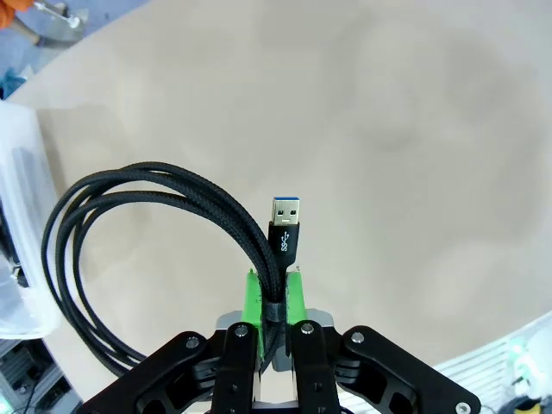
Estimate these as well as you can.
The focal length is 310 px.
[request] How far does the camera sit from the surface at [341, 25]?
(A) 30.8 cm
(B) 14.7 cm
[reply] (A)
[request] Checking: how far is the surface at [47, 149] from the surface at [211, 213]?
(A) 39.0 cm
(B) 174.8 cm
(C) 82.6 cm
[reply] (A)
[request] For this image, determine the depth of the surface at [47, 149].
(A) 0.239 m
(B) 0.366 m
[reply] (B)
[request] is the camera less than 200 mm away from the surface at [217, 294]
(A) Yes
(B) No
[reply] (B)
